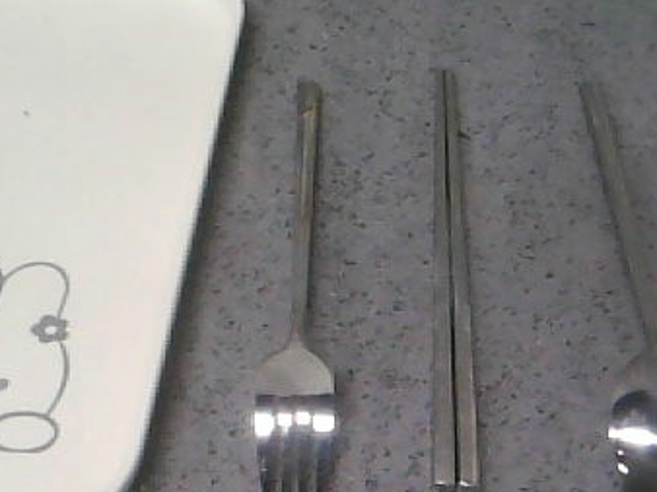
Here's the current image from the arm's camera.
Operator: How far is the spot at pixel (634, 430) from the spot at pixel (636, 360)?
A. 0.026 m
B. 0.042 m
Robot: A. 0.026 m
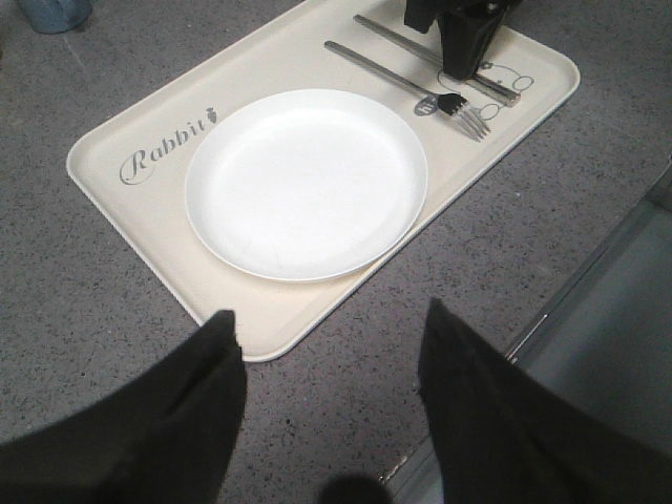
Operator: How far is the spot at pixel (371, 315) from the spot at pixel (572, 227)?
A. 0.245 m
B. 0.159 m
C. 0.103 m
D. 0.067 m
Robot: B. 0.159 m
